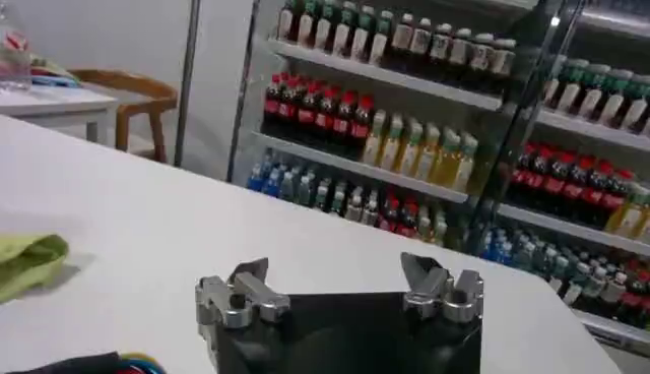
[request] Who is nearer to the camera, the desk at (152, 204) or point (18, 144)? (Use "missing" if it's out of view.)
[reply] The desk at (152, 204)
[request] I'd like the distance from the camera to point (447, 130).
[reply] 52.4 in
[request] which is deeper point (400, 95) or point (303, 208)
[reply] Point (400, 95)
